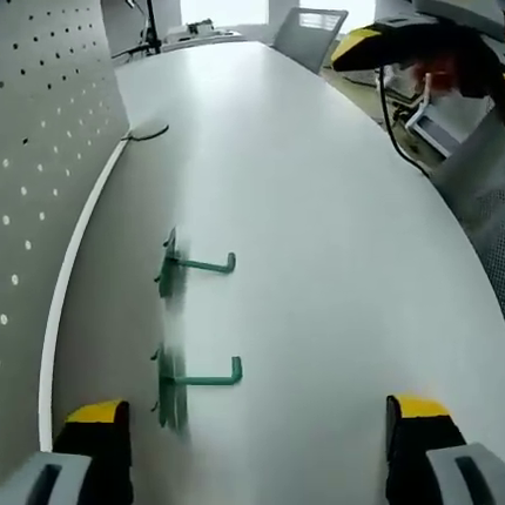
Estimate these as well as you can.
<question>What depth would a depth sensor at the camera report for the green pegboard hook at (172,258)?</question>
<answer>about 145 millimetres</answer>
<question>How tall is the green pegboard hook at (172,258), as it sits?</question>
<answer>about 16 millimetres</answer>
